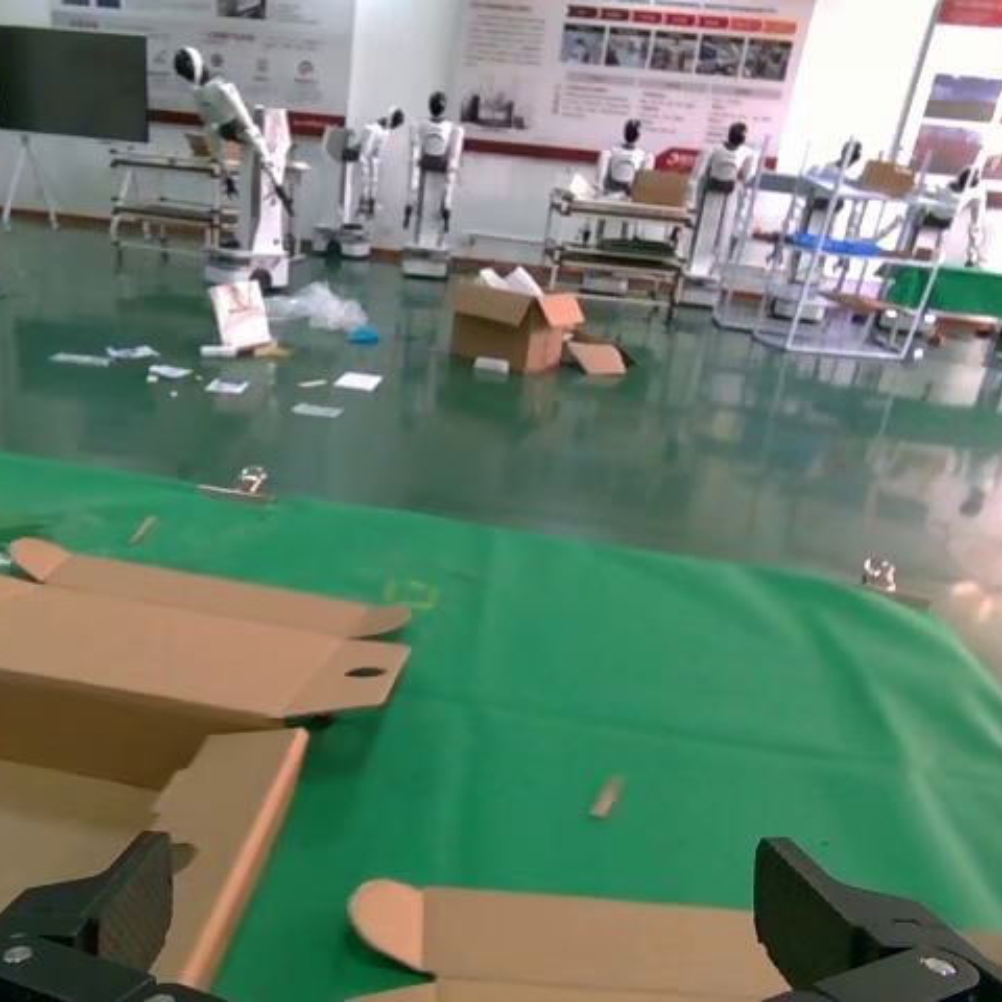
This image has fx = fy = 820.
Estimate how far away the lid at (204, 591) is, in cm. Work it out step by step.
Real span ≈ 29.4 cm
Opposite edges: (13, 557), (399, 627)
Span in the image = √((399 - 13)² + (627 - 557)²) = 392 px
Depth = focal length × real span / span in the image = 820 × 29.4 / 392 = 61.5 cm
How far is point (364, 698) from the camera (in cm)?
44.8
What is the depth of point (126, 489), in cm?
76.4
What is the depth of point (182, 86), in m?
5.699
